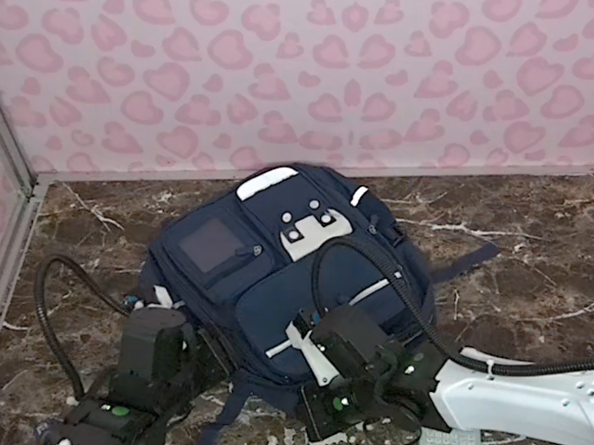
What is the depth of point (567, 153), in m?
1.25
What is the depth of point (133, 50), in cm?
107.5
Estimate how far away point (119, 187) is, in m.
1.22
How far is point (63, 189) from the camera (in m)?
1.22
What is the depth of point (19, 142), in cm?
120.6
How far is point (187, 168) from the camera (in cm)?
126.5
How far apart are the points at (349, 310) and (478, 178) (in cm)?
60.8
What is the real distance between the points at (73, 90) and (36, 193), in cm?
23.0
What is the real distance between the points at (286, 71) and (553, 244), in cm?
52.0
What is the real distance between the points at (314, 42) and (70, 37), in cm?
37.9
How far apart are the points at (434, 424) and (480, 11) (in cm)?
65.1
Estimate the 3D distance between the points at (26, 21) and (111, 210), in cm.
33.1
